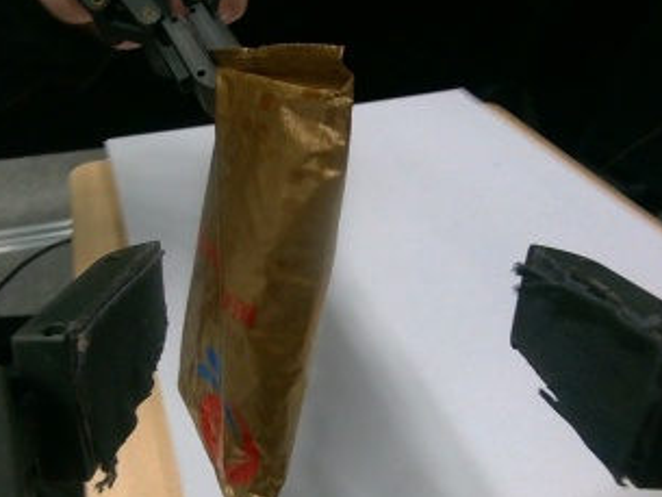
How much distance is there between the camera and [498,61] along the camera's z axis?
4.947 feet

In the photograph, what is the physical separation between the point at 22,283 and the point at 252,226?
132.5cm

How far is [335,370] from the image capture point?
34.2 cm

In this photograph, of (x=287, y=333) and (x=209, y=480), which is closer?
(x=287, y=333)

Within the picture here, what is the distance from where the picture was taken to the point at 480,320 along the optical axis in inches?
15.37

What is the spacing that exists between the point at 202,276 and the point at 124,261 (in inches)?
3.74

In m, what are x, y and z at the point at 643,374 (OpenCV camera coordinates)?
(0.044, 0.018, 0.070)

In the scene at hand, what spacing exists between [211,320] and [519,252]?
1.186 feet

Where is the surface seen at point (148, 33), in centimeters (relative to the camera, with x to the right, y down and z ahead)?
(-7.0, -8.2, 17.5)

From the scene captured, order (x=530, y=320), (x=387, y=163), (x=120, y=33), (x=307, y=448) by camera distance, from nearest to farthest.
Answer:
1. (x=530, y=320)
2. (x=120, y=33)
3. (x=307, y=448)
4. (x=387, y=163)

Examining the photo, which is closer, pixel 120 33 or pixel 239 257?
pixel 239 257

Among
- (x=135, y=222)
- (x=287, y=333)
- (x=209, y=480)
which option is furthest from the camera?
(x=135, y=222)

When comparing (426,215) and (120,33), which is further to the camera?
(426,215)

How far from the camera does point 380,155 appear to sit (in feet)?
1.831

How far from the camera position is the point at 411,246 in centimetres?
44.8

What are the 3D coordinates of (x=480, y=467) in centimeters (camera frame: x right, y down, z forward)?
(9.3, 13.7, 30.2)

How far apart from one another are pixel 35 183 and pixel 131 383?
1661mm

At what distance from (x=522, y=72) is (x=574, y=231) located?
124.3cm

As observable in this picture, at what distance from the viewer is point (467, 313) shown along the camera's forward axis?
0.394m

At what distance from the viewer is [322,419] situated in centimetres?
31.3

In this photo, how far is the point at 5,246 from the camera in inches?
49.46

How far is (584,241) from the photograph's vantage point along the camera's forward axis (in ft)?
1.565

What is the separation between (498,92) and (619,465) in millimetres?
1680
